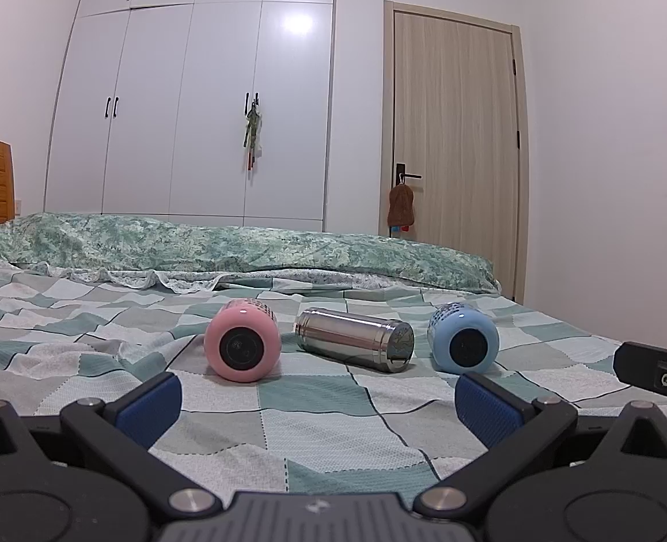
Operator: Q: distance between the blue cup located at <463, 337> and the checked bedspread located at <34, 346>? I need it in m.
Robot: Just about 0.50 m.
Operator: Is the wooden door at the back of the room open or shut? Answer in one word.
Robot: Shut
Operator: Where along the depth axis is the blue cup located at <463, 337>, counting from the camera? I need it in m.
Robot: Looks like 0.48 m.
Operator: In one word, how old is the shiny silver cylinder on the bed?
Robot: Unknown
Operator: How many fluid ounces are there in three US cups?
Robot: Three US cups hold 24 US fluid ounces.
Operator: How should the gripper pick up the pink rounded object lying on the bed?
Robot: Close the jaws gently around its sides so it doesn't roll away on the soft fabric.
